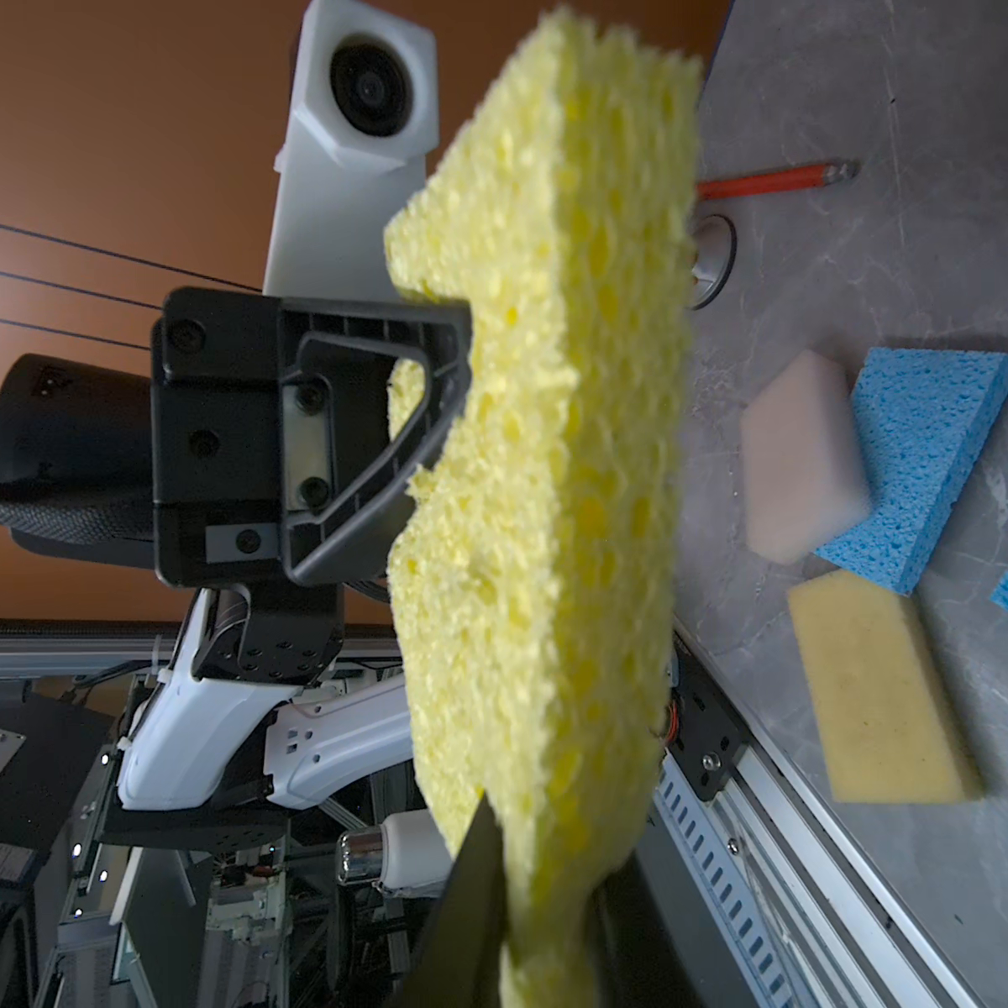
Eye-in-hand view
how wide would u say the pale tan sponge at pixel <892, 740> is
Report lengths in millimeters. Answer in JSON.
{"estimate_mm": 68}

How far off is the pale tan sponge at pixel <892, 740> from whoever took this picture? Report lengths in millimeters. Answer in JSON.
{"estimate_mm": 294}

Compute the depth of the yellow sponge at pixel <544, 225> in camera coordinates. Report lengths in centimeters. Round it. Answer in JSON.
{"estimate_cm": 6}

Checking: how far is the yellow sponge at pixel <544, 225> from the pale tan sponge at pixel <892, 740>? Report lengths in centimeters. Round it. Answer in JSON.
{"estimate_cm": 33}

